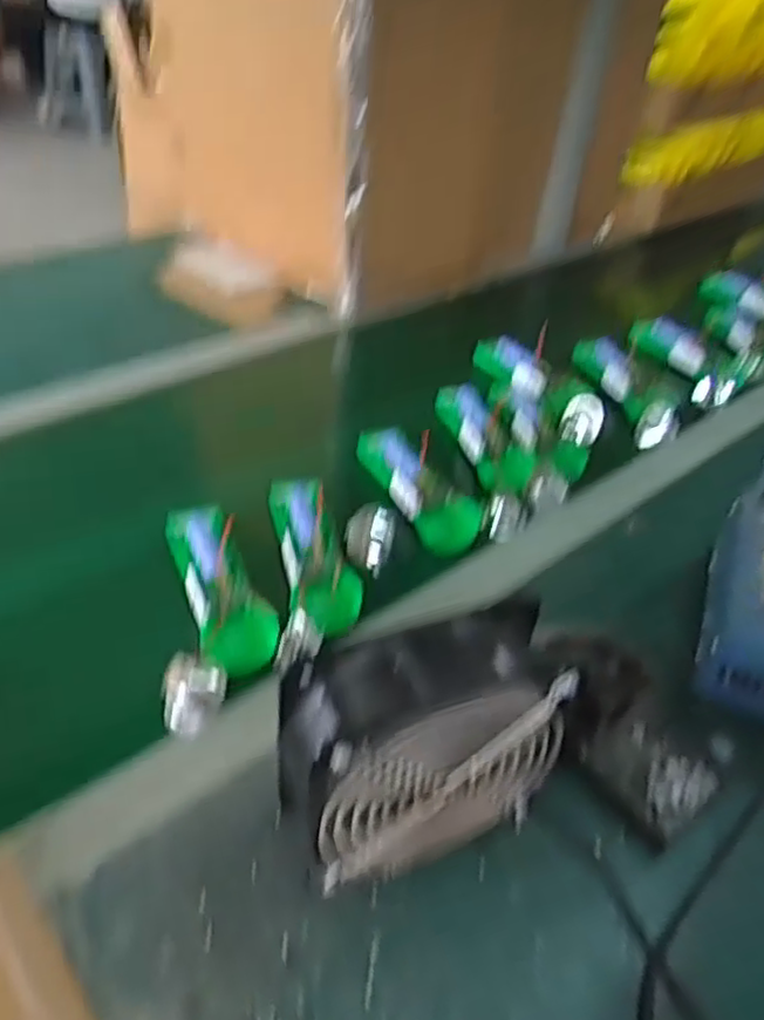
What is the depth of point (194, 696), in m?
0.49
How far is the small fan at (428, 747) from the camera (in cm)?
42.0
